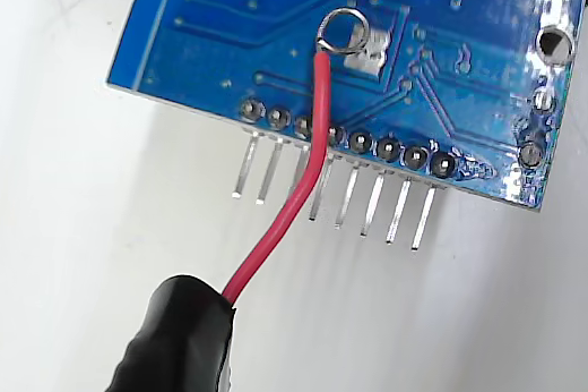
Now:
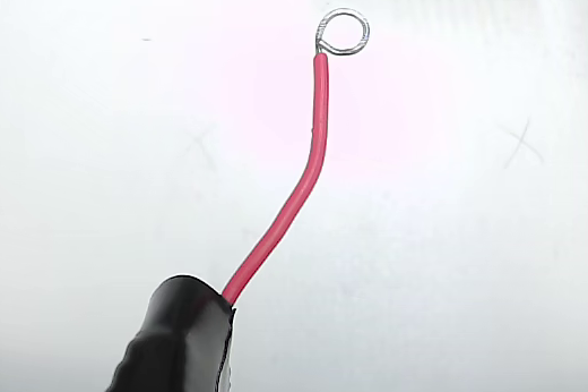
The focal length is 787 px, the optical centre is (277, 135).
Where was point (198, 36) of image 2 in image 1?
[4, 243]
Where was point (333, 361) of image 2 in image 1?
out of view
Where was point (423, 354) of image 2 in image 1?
out of view
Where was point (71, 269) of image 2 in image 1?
out of view
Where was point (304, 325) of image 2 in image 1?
out of view
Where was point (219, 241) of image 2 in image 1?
out of view
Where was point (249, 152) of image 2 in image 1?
[23, 387]
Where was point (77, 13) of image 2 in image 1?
out of view
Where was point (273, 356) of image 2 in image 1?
out of view
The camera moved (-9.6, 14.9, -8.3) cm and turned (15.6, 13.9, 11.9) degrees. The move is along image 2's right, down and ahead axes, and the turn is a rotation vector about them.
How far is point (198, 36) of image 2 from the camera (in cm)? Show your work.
Same point in image 1: (4, 243)
Lens distortion: too large to triangulate
Depth by eye ≈ 27.0 cm
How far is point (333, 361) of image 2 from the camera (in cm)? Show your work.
Same point in image 1: out of view, so can't triangulate
Depth by eye ≈ 22.4 cm
